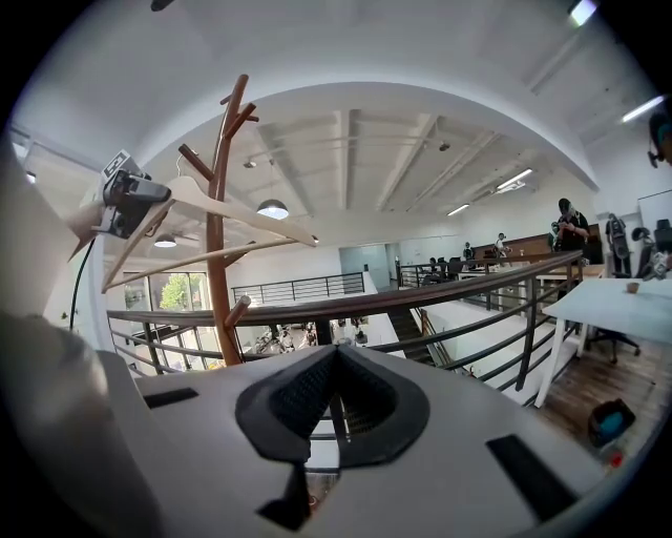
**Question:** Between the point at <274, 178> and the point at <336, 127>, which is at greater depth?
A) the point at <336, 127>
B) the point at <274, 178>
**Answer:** B

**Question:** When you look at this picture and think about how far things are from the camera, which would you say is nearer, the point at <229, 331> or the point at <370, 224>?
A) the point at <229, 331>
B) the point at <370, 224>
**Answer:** A

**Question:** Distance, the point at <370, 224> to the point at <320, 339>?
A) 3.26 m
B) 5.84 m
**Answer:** B

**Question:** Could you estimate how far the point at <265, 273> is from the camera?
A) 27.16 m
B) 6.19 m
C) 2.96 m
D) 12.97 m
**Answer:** B

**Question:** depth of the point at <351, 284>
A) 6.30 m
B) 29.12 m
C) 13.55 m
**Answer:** A

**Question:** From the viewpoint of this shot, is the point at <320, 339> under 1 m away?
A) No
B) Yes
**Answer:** B

